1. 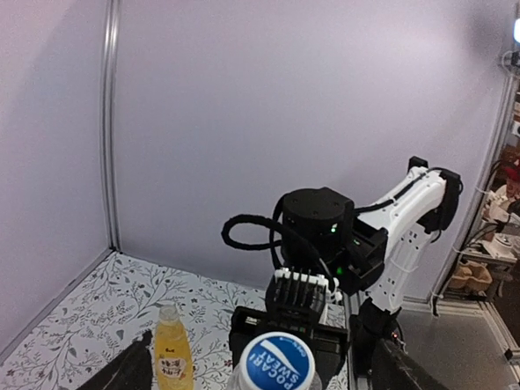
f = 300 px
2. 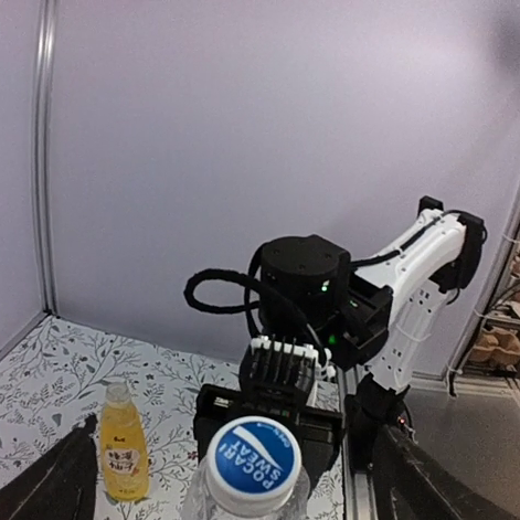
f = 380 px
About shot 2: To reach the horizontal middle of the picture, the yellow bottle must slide right.
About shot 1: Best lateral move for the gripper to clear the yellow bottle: right.
